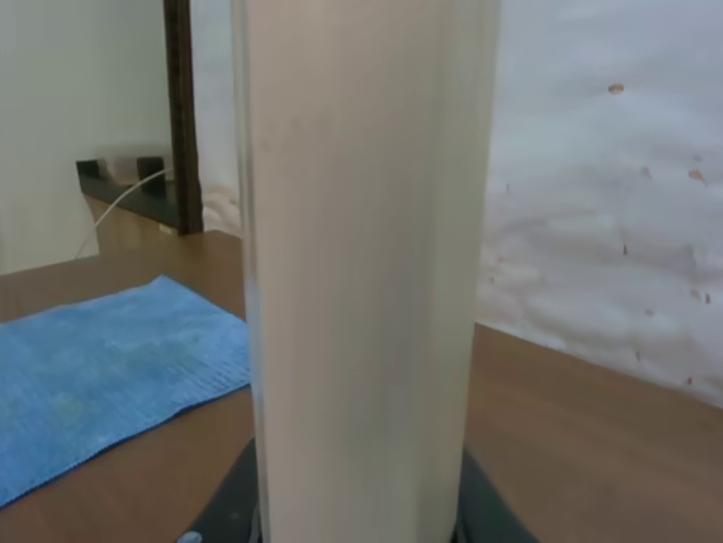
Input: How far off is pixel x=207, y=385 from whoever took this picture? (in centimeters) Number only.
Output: 43
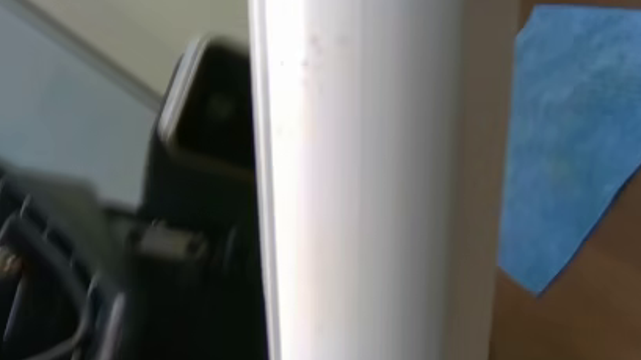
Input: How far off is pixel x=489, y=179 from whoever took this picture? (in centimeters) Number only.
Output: 6
